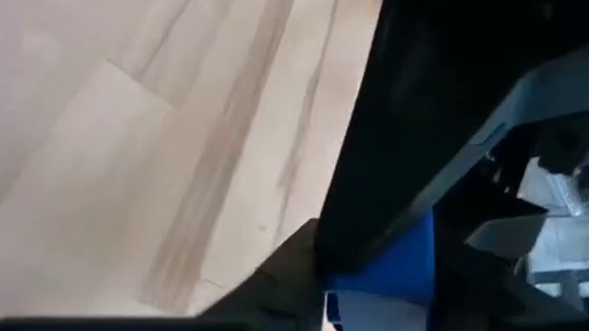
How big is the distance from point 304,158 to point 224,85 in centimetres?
8.0

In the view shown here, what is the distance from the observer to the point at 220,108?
0.256 m

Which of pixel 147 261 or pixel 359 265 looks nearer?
pixel 359 265

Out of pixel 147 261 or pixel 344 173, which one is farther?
pixel 147 261

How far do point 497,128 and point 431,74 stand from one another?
0.064ft

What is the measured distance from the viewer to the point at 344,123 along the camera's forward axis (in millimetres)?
352

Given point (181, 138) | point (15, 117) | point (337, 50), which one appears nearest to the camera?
point (15, 117)

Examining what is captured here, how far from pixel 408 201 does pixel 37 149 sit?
0.166 meters

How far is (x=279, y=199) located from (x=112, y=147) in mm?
111

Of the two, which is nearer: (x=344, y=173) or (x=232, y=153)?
(x=344, y=173)

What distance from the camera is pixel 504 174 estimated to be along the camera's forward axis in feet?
0.476

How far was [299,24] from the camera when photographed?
336 mm

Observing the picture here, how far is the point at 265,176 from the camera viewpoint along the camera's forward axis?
271 millimetres

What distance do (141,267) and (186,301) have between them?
1.19 inches

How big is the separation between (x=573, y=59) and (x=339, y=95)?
0.276 metres

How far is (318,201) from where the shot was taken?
0.304m

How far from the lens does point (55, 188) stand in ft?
0.596

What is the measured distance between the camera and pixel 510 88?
0.083m

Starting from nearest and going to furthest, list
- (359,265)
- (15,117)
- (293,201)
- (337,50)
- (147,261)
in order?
(359,265)
(15,117)
(147,261)
(293,201)
(337,50)

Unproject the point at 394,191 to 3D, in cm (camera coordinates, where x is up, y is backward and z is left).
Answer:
(-0.5, -8.2, -2.1)

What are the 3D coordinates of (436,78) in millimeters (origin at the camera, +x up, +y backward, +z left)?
(20, -92, -33)

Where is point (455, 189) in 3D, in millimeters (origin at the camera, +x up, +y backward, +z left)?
(-8, -134, -55)

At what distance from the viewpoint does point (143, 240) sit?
0.669 feet
